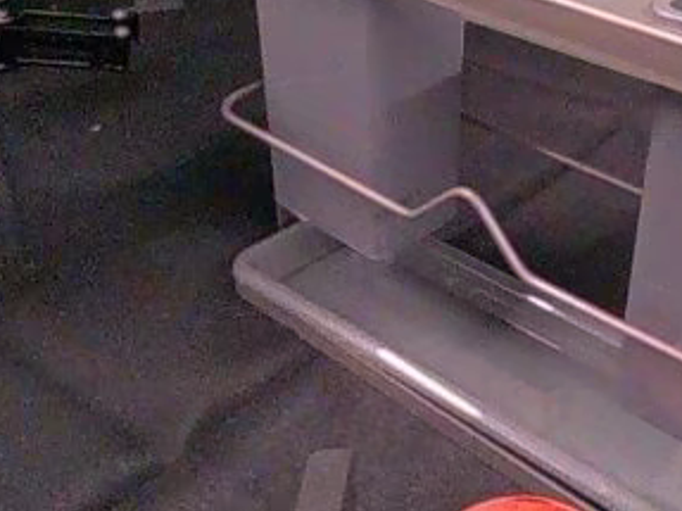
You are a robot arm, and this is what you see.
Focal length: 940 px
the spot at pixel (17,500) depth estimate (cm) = 31.7
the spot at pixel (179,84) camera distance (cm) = 52.3
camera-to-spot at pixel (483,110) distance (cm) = 50.0
